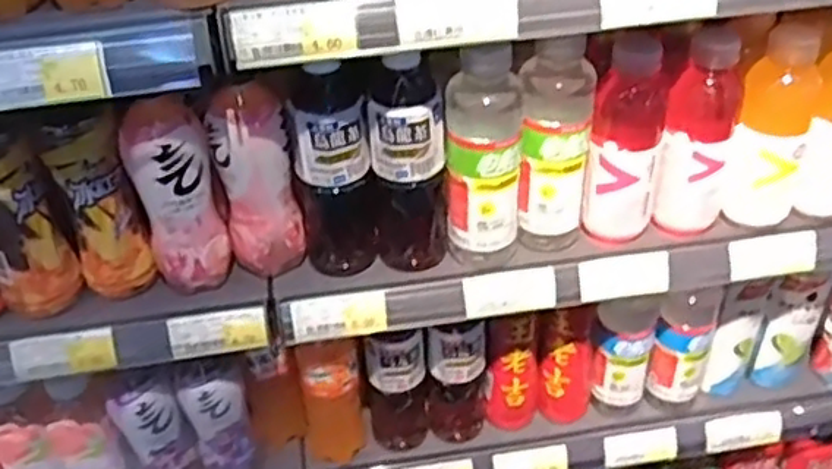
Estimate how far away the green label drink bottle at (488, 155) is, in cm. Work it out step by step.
Edges: (483, 45), (483, 267)
Actual size: about 19.2 cm
Size in the image = 267 - 45 = 222 px
Focal length: about 820 px
Distance = focal length * actual size / size in the image = 820 * 19.2 / 222 = 70.9 cm
